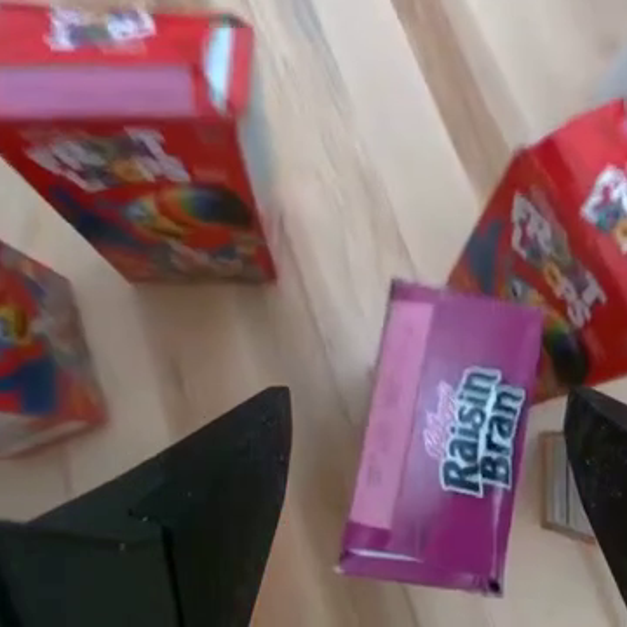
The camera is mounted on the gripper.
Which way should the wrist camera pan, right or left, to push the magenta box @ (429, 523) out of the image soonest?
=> left
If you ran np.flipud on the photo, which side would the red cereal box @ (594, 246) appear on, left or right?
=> right
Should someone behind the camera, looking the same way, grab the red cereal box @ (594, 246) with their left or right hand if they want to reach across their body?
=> left
